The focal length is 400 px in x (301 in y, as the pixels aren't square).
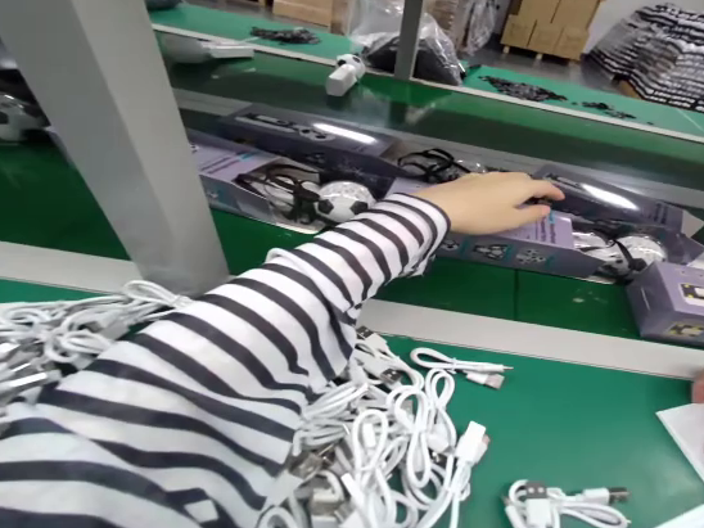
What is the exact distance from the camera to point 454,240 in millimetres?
387

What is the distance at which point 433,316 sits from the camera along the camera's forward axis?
1.127 ft

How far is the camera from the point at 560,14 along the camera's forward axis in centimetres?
343.3

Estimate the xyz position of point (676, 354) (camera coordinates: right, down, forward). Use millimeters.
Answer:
(273, 107, 295)

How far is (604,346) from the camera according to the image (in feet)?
1.012

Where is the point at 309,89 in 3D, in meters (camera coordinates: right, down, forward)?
(-0.081, -0.461, 0.823)

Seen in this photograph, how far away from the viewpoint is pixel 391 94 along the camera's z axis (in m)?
0.946

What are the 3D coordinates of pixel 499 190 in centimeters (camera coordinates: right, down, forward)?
(11.0, -7.3, 28.6)

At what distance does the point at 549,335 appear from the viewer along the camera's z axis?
1.051ft

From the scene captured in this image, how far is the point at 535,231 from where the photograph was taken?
35.7 centimetres

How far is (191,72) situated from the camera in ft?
2.810

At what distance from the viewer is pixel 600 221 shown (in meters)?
0.416
